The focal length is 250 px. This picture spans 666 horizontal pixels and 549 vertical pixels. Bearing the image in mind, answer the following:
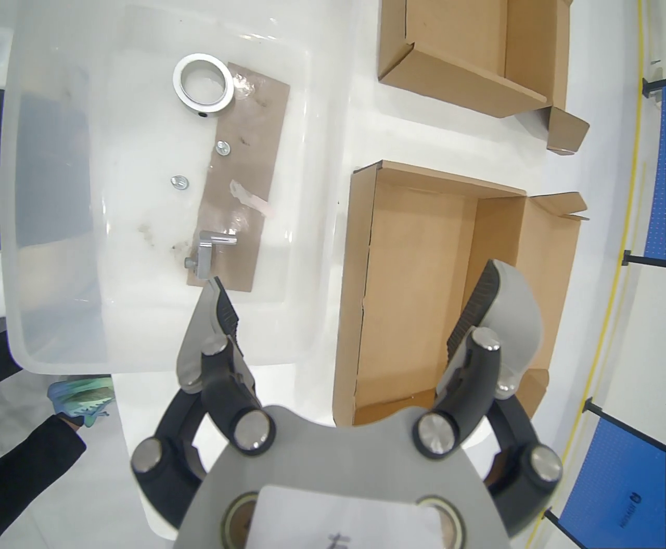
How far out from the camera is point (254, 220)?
10.09 inches

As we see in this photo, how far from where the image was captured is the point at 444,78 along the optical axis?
0.26m

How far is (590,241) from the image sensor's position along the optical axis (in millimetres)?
1947

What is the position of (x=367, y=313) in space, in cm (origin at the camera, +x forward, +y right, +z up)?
(32.5, 3.3, -6.6)

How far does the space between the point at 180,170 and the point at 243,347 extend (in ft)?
0.63

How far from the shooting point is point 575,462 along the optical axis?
97.50 inches

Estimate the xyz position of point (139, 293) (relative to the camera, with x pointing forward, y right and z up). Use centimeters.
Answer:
(22.6, -19.6, -3.0)

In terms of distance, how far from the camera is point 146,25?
190mm

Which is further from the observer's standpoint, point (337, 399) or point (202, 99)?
point (337, 399)

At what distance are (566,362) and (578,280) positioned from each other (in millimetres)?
760

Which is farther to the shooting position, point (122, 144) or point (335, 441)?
point (122, 144)

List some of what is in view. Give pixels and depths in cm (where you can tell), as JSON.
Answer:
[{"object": "L-shaped metal bracket", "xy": [207, 251], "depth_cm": 23.7}, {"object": "metal ring", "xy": [202, 83]}, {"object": "clear plastic bin", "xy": [56, 358]}]

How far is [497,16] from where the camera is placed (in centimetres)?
32.5

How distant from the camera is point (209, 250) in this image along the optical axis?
239 mm

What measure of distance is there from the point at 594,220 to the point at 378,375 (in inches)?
100.18

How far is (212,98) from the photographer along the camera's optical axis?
0.22 metres

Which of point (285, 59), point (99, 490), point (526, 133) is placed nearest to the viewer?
point (285, 59)

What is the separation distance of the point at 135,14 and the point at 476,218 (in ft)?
1.44
